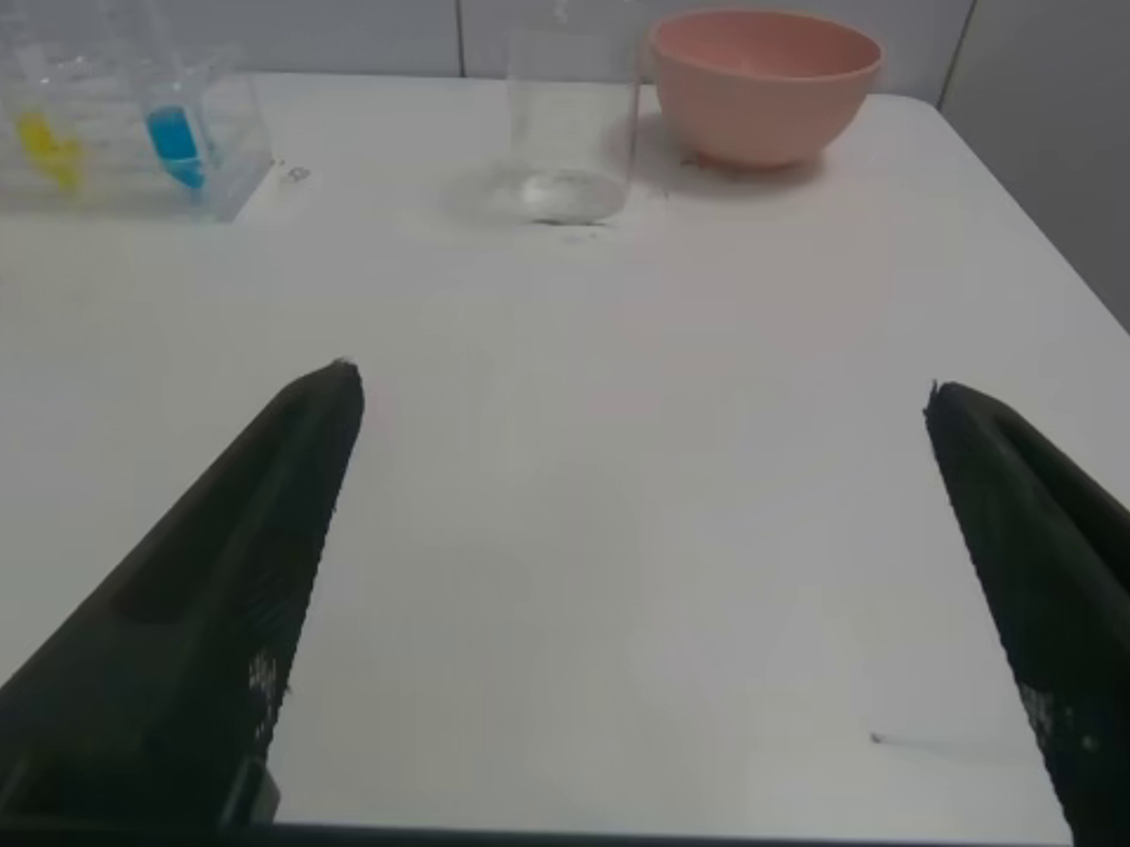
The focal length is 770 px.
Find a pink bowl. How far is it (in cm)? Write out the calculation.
Pixel: (756, 114)
Edge pixels: (660, 89), (867, 89)
Size in pixels = 867 - 660 = 207 px
Actual size ≈ 12.4 cm
Distance from the camera = focal length × actual size / size in pixels = 770 × 12.4 / 207 = 46.1 cm
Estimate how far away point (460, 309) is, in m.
0.384
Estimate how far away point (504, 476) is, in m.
0.301
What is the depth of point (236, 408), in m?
0.327
